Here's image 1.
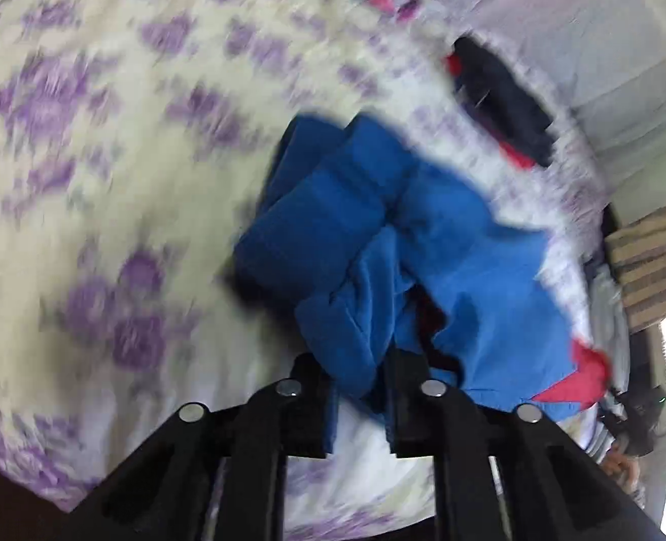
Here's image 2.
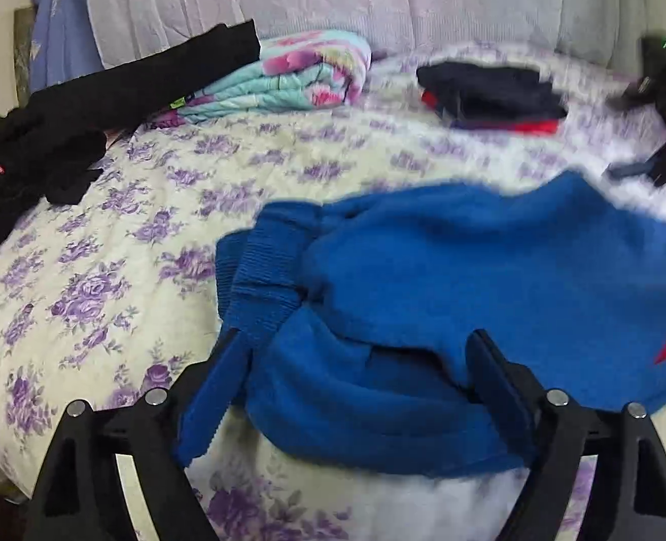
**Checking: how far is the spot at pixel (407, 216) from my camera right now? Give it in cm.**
15.1

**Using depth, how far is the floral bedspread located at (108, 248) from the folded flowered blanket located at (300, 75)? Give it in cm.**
40.6

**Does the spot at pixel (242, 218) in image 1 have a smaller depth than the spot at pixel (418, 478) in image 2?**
no

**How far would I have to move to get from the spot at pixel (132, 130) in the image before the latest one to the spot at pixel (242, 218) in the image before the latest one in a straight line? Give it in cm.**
6.7

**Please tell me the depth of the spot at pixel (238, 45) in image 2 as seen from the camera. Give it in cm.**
43.8

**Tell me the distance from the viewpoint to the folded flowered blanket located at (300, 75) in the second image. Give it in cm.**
44.8

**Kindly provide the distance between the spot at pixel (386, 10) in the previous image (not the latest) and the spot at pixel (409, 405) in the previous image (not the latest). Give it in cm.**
49.6

